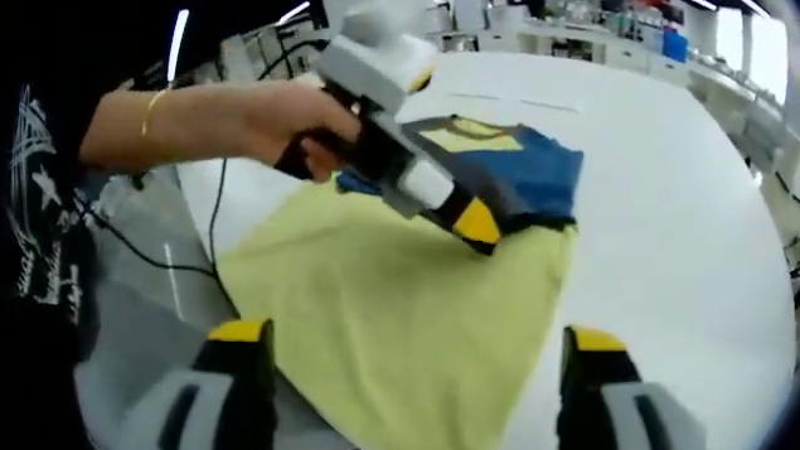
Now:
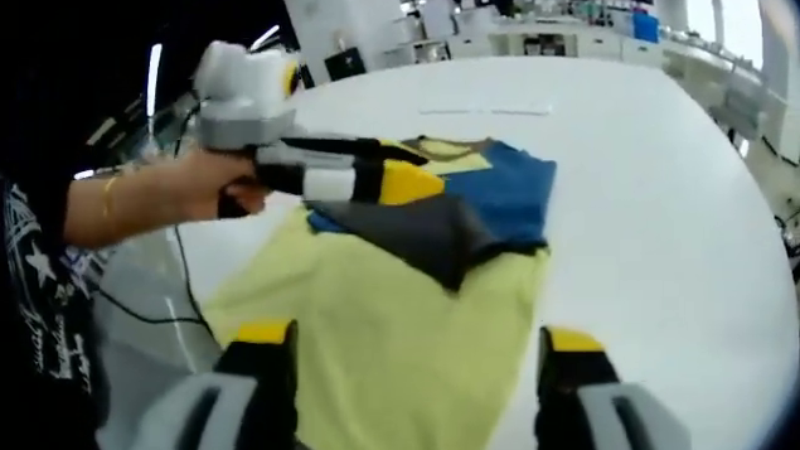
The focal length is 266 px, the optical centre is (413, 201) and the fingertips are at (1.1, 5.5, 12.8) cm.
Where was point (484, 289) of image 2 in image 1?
[514, 257]
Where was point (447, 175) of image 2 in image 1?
[479, 152]
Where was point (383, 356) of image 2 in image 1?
[407, 315]
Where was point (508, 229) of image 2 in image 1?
[539, 204]
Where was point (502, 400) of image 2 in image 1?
[526, 369]
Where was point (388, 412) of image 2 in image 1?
[407, 377]
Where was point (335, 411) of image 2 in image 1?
[352, 371]
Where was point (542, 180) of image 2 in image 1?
[571, 167]
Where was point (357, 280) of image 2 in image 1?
[384, 239]
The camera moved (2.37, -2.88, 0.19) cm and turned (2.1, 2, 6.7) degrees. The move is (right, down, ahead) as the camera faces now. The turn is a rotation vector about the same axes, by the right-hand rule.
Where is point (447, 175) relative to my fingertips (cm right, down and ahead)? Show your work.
Match in image 1: (479, 152)
Lens distortion: too large to triangulate
Depth by eye ≈ 35.1 cm
Right of the camera = (x - centre x) * depth / focal length = (447 - 413) * 35.1 / 266 = 4.5 cm
Down from the camera = (y - centre y) * depth / focal length = (175 - 201) * 35.1 / 266 = -3.4 cm
From the fingertips = (right, down, depth) - fingertips = (4.5, -3.4, 35.1) - (1.1, 5.5, 12.8) = (3.4, -8.9, 22.3) cm
Would the fingertips close on that exact spot? no
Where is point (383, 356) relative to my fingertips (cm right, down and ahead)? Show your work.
Match in image 1: (407, 315)
Lens distortion: too large to triangulate
Depth by eye ≈ 18.8 cm
Right of the camera ≈ -2.4 cm
Down from the camera ≈ 12.5 cm
From the fingertips = (right, down, depth) - fingertips = (-2.4, 12.5, 18.8) - (1.1, 5.5, 12.8) = (-3.5, 7.0, 6.0) cm
Would the fingertips close on that exact spot? no
